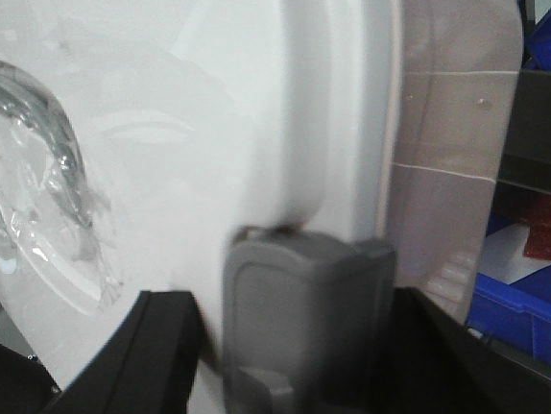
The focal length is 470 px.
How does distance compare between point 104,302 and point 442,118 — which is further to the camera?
point 104,302

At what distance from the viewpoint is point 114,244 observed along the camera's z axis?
13.8 cm

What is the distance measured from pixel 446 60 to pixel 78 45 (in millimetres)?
86

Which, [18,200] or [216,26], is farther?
[18,200]

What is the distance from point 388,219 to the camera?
0.093 metres

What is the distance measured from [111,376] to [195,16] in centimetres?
6.5

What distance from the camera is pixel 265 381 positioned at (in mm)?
91

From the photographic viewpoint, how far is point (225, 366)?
0.100 meters

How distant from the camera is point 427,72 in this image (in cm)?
9.0

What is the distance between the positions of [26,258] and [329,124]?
152mm

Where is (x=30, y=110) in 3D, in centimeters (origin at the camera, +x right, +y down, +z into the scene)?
(-7.3, -2.9, 14.1)

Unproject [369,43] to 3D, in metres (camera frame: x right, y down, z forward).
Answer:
(0.015, -0.027, 0.077)

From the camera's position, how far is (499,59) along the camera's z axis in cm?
11.2

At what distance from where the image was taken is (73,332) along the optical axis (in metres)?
0.184

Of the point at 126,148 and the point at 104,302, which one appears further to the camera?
the point at 104,302

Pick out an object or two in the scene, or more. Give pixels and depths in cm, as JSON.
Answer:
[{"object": "translucent wall", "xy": [450, 132], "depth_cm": 10.5}]

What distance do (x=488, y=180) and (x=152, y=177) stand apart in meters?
0.086

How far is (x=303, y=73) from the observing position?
79 mm
